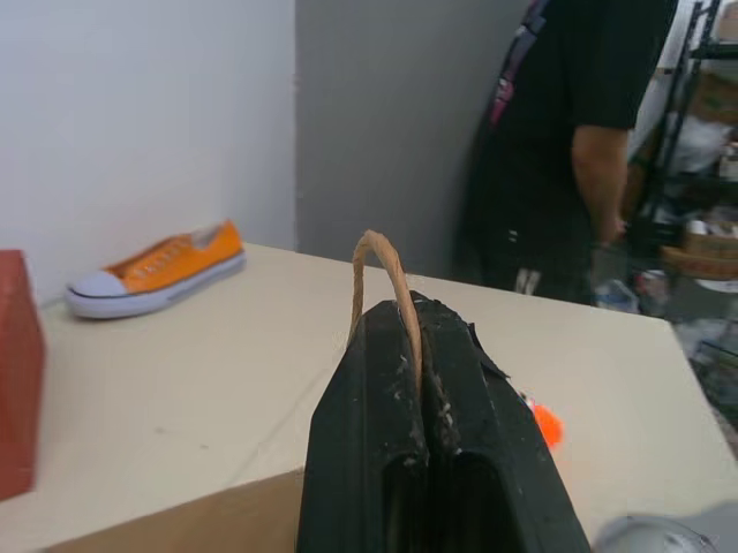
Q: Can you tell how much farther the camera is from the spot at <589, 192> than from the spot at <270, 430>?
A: 44.1 cm
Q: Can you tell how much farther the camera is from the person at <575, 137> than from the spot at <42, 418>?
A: 42.7 cm
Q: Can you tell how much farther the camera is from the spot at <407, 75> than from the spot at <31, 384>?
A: 54.3 cm
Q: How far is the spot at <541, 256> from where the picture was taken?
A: 90.4 cm
